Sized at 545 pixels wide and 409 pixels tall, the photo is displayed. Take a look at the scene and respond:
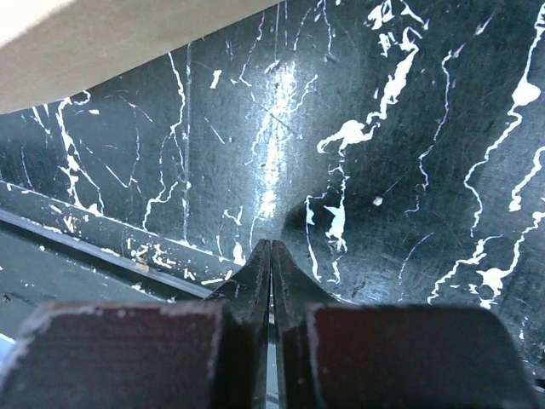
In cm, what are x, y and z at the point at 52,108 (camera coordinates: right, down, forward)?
(-12.6, -5.6, 18.7)

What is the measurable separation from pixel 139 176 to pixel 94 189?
0.038 metres

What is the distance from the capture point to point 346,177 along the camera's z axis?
139mm

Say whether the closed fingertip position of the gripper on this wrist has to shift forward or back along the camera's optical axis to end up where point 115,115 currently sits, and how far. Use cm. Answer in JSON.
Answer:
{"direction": "forward", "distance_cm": 2.2}

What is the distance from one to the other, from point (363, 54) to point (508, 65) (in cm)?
4.6

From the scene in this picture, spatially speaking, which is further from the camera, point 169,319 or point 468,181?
point 468,181

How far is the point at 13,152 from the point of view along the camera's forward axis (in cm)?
21.4

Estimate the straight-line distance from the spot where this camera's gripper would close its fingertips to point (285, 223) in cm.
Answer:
1.6

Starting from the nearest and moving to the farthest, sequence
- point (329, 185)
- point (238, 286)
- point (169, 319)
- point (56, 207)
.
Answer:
point (169, 319) → point (238, 286) → point (329, 185) → point (56, 207)

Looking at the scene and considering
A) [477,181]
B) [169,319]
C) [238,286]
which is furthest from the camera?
[477,181]

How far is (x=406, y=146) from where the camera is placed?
126 mm

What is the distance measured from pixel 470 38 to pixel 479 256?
0.080 meters

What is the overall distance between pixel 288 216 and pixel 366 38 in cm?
7.9

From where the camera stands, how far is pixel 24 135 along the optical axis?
204 mm

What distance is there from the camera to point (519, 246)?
0.406ft

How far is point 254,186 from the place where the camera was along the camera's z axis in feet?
0.513

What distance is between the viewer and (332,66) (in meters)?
0.125

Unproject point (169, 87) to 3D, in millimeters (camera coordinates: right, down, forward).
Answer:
(-49, -56, 154)

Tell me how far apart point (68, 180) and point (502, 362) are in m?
0.230

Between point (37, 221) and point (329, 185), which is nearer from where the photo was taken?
point (329, 185)

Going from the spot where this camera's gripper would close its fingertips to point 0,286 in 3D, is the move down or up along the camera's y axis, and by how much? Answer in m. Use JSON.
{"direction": "down", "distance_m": 0.047}

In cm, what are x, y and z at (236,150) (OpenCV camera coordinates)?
(-1.8, -2.6, 15.3)

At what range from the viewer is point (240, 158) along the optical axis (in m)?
0.154

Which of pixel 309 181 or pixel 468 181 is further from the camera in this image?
pixel 309 181

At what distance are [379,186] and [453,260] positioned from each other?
0.043 m

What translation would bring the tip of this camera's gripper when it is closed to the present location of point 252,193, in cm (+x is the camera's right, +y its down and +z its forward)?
(-0.9, -2.6, 0.9)

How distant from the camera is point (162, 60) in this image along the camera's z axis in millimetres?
150
